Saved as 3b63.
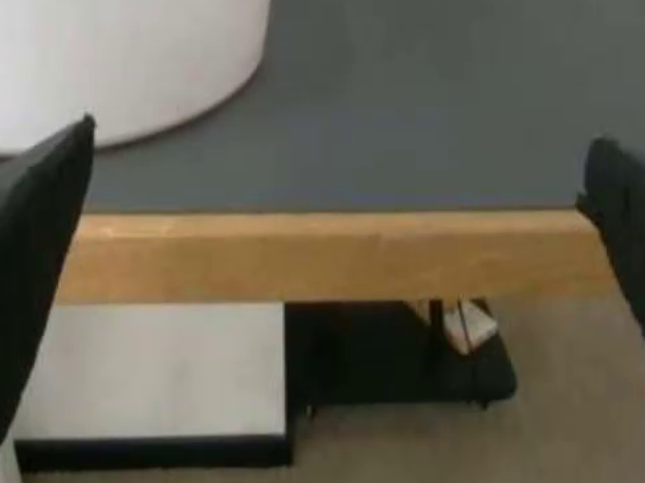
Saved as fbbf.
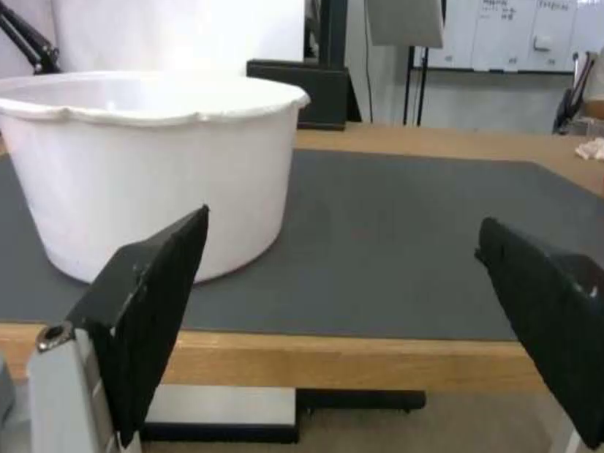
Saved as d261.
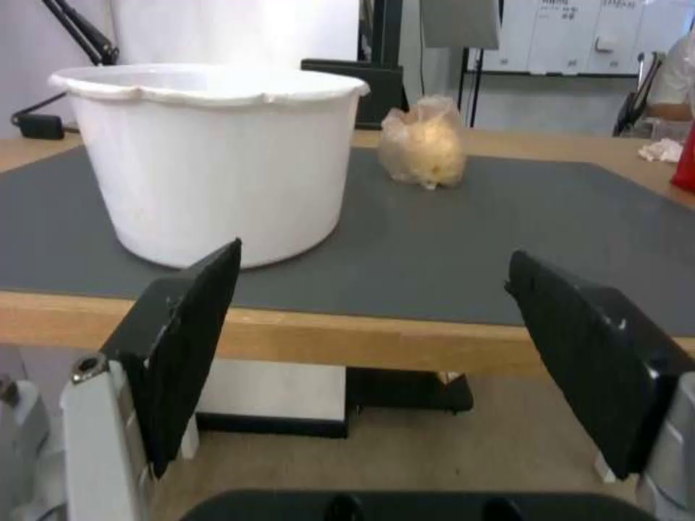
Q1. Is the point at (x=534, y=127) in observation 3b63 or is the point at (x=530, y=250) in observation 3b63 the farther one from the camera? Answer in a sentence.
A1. When the point at (x=534, y=127) in observation 3b63 and the point at (x=530, y=250) in observation 3b63 are compared by camera distance, the farther is the point at (x=534, y=127) in observation 3b63.

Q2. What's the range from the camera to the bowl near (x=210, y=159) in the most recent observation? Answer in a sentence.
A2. Seen from the camera, the bowl near (x=210, y=159) in the most recent observation lies at a depth of 219 mm.

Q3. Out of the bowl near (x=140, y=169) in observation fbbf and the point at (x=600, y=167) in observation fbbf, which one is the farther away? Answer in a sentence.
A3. Depth comparison of the bowl near (x=140, y=169) in observation fbbf and the point at (x=600, y=167) in observation fbbf: the farther is the point at (x=600, y=167) in observation fbbf.

